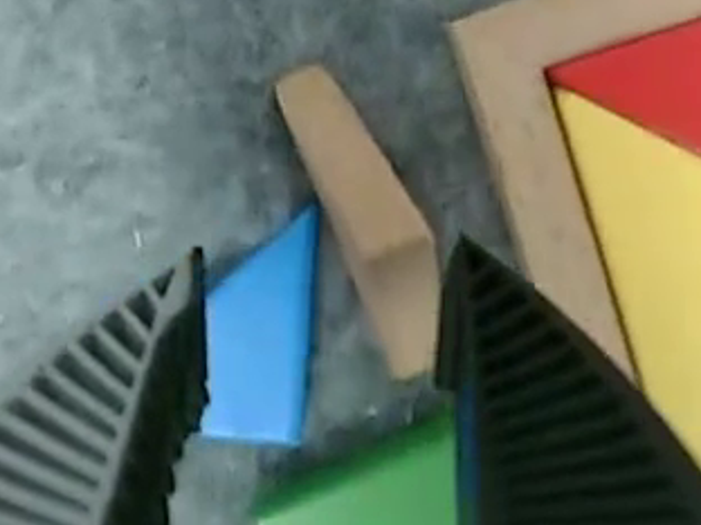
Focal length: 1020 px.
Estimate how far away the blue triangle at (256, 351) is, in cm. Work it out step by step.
True size: about 2.7 cm
Endpoints: (250, 442), (265, 243)
Size in the image = sqrt((265 - 250)^2 + (442 - 243)^2) = 200 px
Distance from the camera = focal length * true size / size in the image = 1020 * 2.7 / 200 = 13.8 cm
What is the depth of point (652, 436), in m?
0.09
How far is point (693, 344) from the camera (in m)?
0.13
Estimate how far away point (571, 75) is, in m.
0.13
